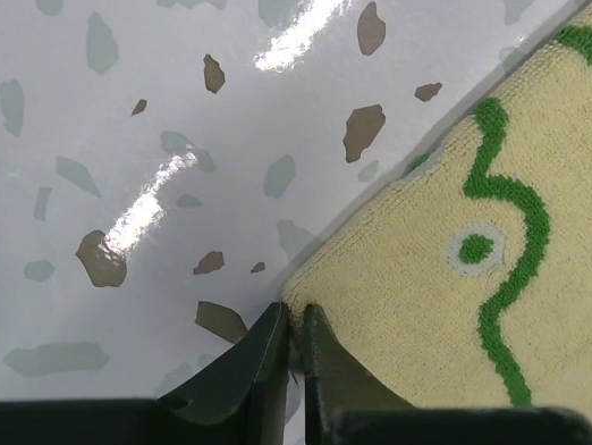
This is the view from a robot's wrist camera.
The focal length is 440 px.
pixel x=444, y=266 observed depth: 5.8in
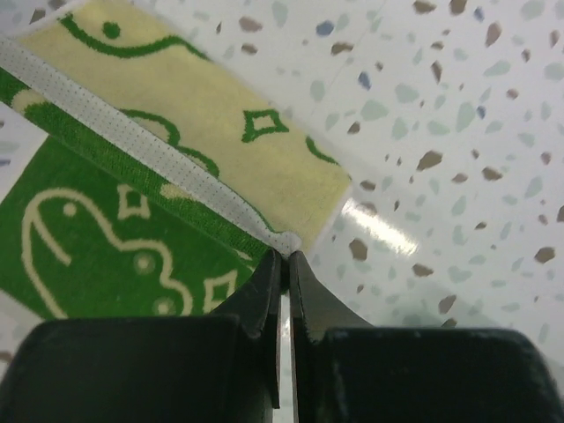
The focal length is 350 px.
pixel x=538, y=62 observed depth: 12.0in
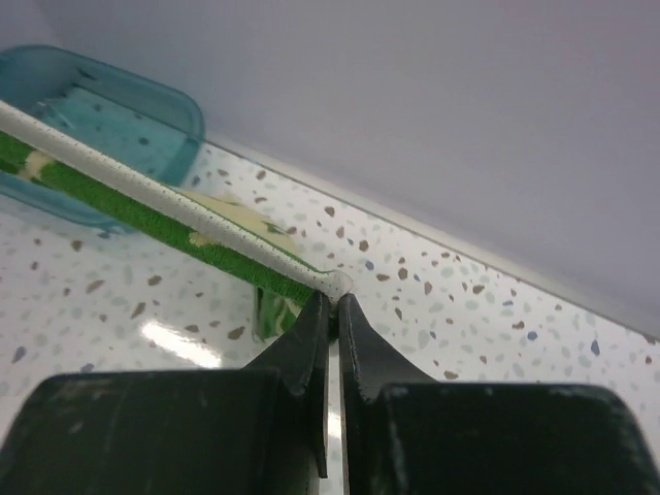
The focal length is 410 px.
pixel x=514, y=197 observed depth: 20.4in
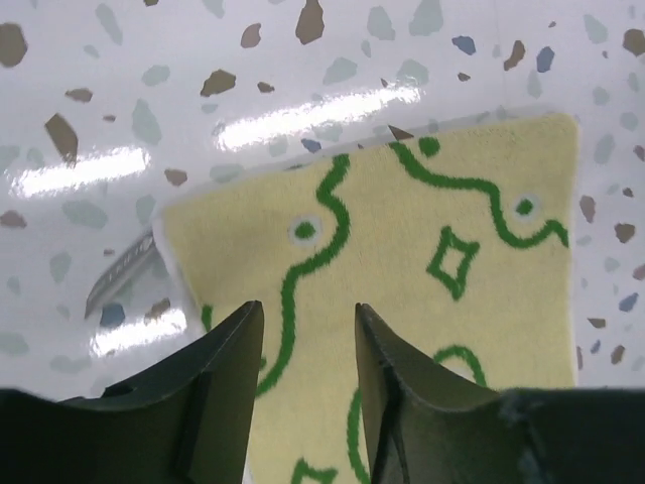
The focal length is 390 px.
pixel x=402, y=327 observed depth: 9.7in
